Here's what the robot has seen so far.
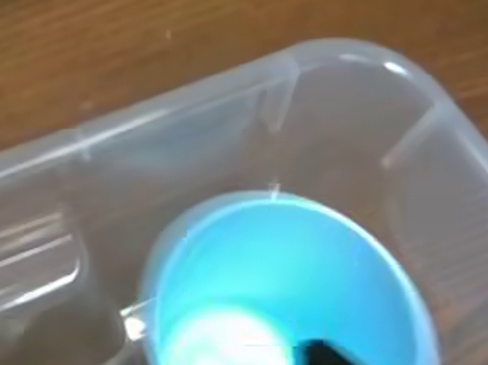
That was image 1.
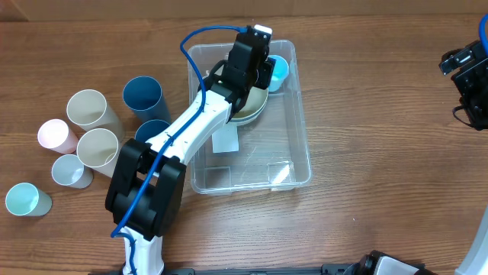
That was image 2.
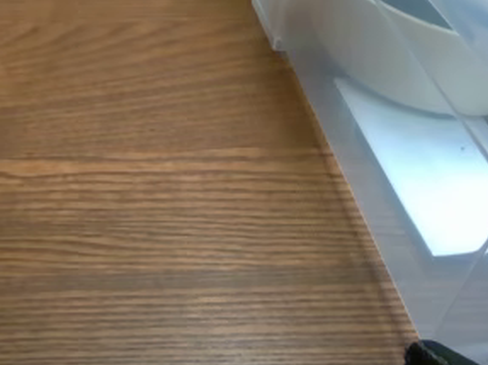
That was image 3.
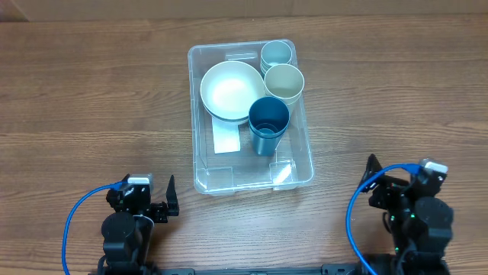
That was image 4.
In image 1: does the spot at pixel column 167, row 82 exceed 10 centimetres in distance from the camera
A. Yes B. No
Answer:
A.
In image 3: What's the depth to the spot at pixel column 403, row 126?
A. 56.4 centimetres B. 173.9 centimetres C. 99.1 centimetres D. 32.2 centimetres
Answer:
D.
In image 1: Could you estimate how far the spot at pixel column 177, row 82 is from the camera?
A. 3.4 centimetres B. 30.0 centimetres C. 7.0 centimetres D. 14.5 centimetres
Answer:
B.
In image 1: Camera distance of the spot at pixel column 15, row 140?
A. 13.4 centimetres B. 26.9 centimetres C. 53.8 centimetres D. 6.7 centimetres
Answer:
B.
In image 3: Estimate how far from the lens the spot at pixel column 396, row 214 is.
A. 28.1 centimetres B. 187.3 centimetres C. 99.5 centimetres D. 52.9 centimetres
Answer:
A.
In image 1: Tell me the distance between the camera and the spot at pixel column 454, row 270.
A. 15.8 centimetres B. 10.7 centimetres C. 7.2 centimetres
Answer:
A.
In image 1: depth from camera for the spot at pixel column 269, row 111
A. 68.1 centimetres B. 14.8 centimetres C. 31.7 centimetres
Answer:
B.
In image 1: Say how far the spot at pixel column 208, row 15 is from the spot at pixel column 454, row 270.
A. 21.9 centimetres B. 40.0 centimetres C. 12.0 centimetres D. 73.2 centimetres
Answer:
A.
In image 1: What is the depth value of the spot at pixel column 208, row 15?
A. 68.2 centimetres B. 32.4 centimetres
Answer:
B.
